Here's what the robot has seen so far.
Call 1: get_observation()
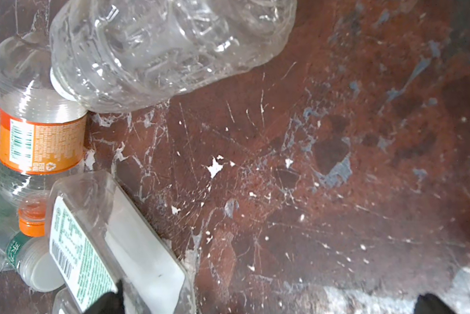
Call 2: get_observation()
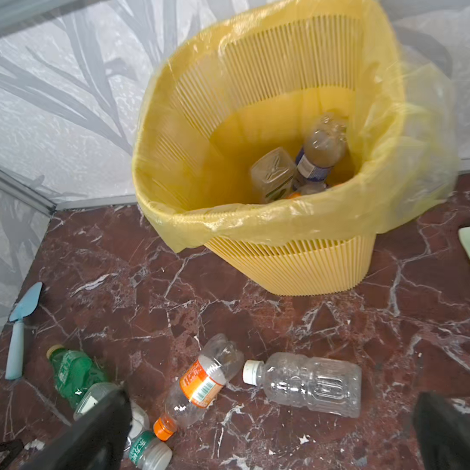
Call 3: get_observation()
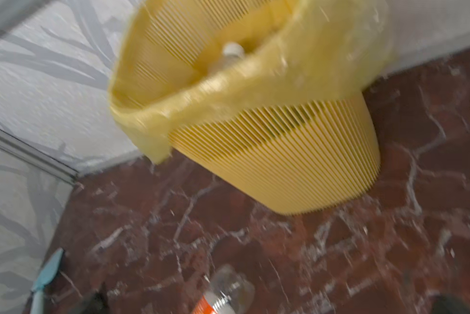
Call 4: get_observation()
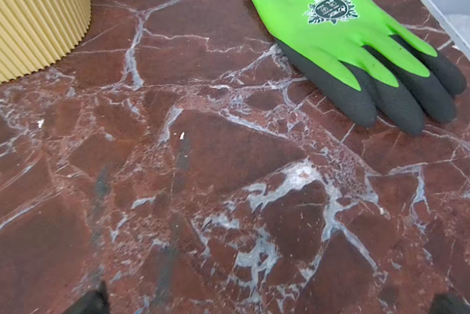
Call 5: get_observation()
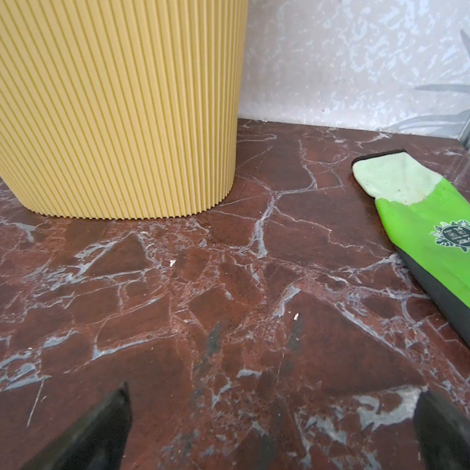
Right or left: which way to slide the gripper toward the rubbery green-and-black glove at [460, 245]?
right
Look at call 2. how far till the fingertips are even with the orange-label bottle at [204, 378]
approx. 0.228 metres
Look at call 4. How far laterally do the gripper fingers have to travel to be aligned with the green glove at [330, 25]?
right: 0.057 metres
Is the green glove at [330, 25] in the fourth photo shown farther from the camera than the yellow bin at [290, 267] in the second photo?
no
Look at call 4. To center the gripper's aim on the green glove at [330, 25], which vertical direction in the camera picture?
up
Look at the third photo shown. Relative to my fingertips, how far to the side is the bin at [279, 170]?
right: 0.021 metres
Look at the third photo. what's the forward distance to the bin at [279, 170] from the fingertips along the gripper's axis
approx. 0.254 metres
